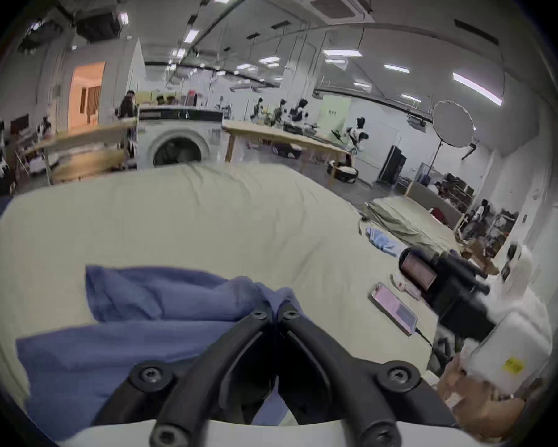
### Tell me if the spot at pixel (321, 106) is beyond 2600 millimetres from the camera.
yes

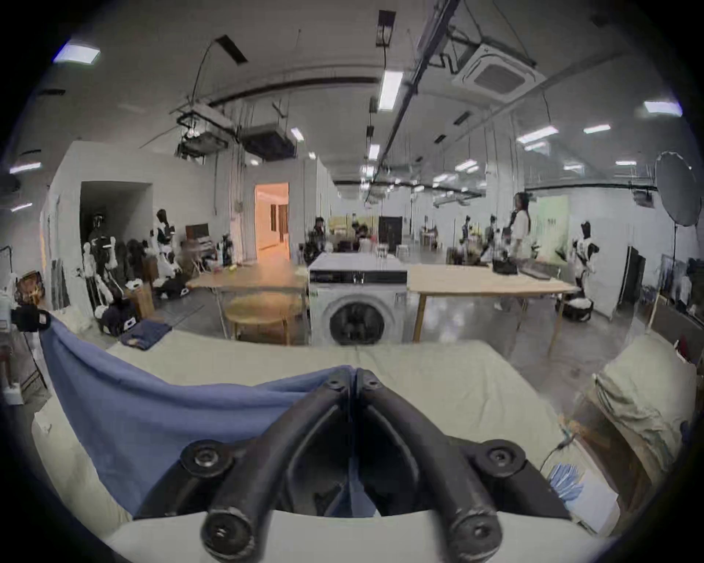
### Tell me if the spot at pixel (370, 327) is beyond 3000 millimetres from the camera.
no

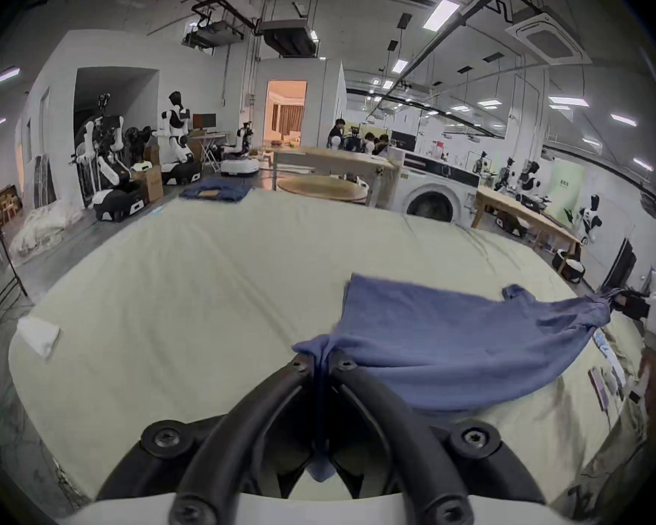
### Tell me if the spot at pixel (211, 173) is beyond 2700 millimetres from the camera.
yes

